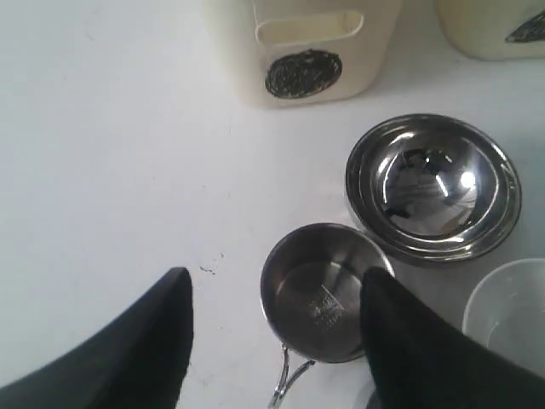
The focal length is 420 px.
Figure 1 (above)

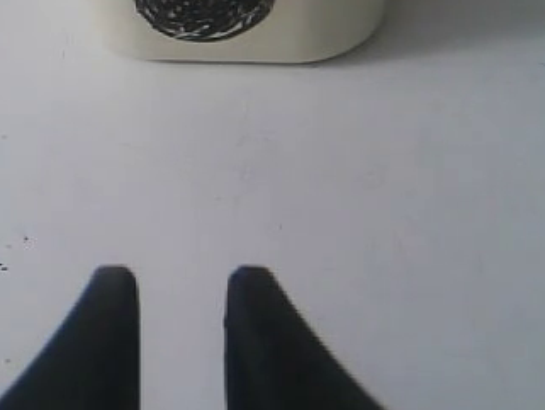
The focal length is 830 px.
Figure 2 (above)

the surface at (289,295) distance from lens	0.317 m.
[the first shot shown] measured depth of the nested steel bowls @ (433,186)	0.321 m.
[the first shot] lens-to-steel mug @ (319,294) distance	0.322 m.
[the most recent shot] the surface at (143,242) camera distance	0.336 m.
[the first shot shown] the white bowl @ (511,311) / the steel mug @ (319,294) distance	0.138 m.
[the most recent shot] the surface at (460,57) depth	0.423 m.
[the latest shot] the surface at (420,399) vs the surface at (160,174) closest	The surface at (420,399).
